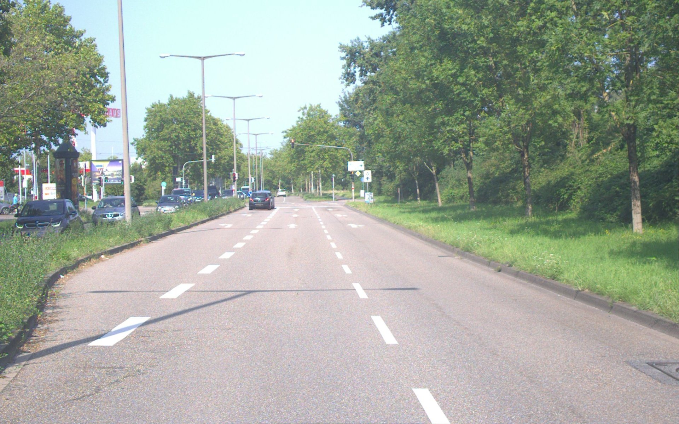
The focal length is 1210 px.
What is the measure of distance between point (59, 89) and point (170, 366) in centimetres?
4951

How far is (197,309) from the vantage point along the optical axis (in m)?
16.3

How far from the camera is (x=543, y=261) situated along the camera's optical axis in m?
22.5

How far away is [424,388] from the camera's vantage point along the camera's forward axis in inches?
380

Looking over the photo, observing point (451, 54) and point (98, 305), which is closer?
point (98, 305)

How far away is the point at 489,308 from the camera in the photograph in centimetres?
1667

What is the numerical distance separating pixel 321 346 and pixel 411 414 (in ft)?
12.9

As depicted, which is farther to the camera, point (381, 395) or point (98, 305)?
point (98, 305)

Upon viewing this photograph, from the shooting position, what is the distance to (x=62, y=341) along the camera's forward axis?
1277 cm

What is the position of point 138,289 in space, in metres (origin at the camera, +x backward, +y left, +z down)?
(-19.96, 3.27, 1.35)

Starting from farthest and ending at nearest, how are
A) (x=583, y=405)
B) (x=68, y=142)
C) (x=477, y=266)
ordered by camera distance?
(x=68, y=142), (x=477, y=266), (x=583, y=405)

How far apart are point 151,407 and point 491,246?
21.5 meters

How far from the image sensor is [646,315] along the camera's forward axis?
1443 cm

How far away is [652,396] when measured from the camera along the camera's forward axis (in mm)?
9319

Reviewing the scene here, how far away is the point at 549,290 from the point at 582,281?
1.41 metres

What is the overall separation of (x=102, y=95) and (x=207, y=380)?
60.9m

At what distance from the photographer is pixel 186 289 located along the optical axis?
1982cm

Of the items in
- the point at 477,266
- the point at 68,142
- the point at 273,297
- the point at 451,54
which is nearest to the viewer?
the point at 273,297

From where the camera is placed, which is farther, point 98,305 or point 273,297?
point 273,297

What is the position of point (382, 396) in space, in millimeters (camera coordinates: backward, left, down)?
(-9231, -346, 1432)

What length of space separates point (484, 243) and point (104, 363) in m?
20.1

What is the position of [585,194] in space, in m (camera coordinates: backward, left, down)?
(-48.00, -9.81, -0.54)

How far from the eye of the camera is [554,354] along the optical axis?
11754 millimetres
